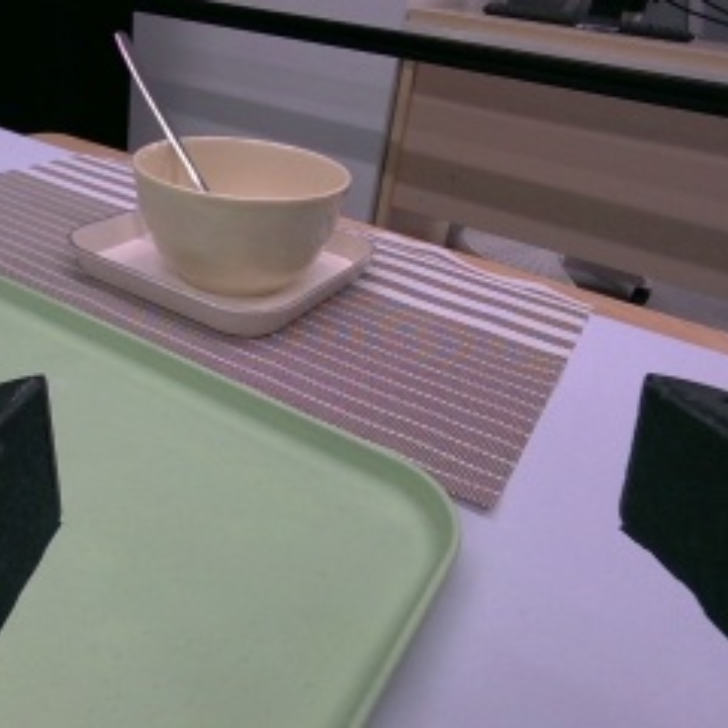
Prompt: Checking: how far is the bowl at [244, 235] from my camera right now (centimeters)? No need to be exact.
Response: Approx. 33 cm.

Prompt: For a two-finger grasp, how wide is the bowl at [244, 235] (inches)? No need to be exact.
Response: Approx. 4 in.

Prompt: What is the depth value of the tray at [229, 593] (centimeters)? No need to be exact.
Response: Approx. 20 cm.

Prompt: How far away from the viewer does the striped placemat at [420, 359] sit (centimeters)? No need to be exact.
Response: Approx. 34 cm.

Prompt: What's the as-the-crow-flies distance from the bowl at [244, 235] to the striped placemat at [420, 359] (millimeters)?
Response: Approx. 110 mm.

